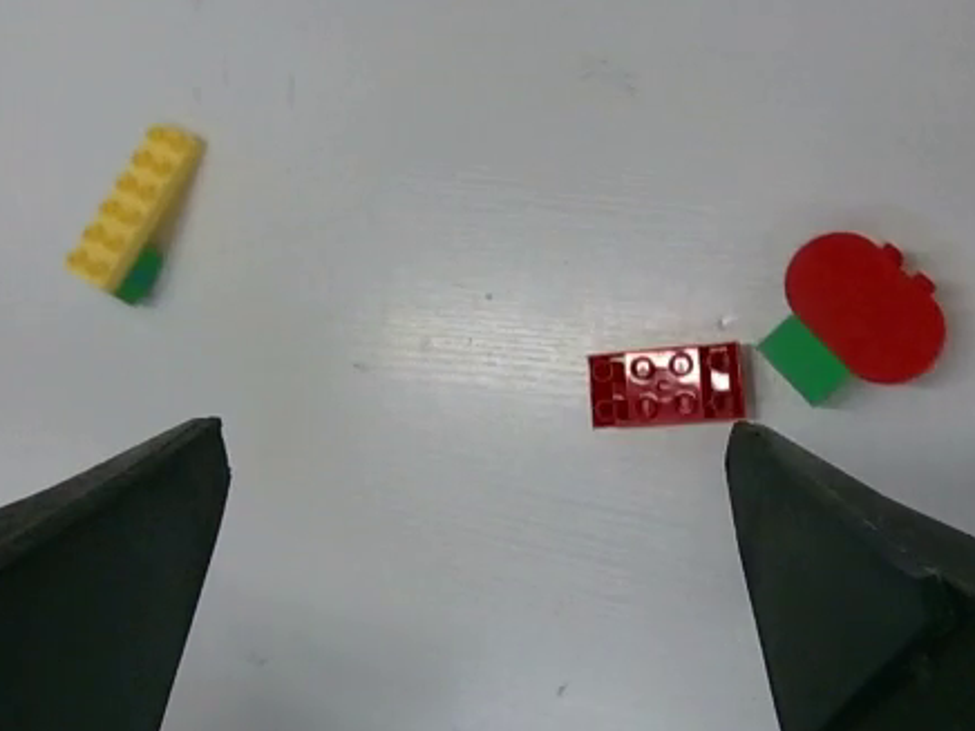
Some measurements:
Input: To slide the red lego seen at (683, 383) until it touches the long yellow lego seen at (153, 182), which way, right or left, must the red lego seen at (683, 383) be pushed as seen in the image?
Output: Left
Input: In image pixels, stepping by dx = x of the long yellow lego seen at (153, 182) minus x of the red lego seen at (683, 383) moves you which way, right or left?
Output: Left
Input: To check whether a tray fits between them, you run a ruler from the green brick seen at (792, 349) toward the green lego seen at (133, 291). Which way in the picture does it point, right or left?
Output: Left
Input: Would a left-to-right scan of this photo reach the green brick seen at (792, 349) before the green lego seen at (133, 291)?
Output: No
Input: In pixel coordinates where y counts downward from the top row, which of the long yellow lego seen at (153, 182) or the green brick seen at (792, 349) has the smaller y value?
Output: The long yellow lego
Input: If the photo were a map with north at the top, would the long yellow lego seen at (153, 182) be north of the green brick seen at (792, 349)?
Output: Yes
